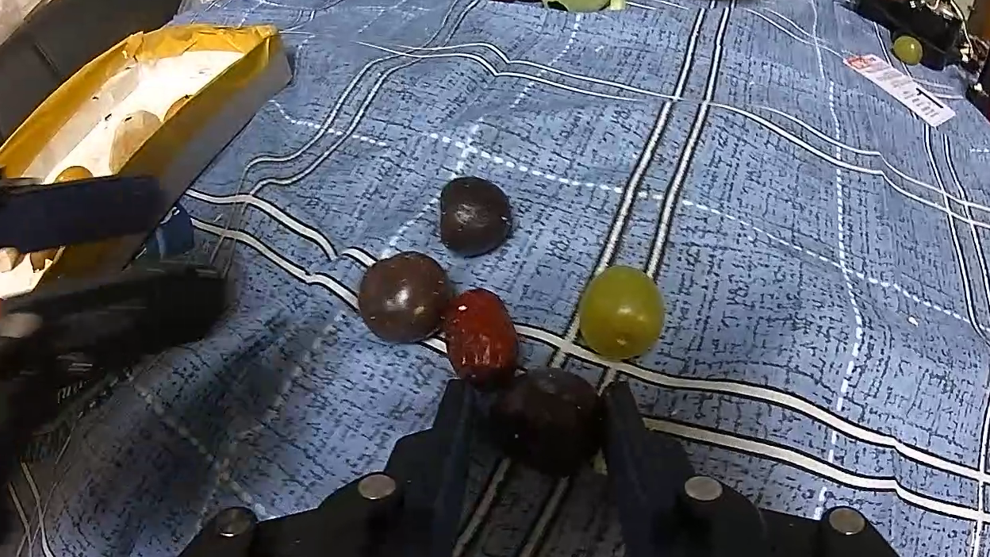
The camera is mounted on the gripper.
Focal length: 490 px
- I need the width of the red date. Roughly is fine.
- 2 cm, roughly.
- Sanity check: how long is the red date really? Roughly is fine.
- My estimate is 3 cm.
- Depth estimate for the dark round plum at column 546, row 423, please. Roughly is fine.
- It's roughly 11 cm from the lens.
- gripper aperture needed for the dark round plum at column 546, row 423? Roughly is fine.
- That'd be about 3 cm.
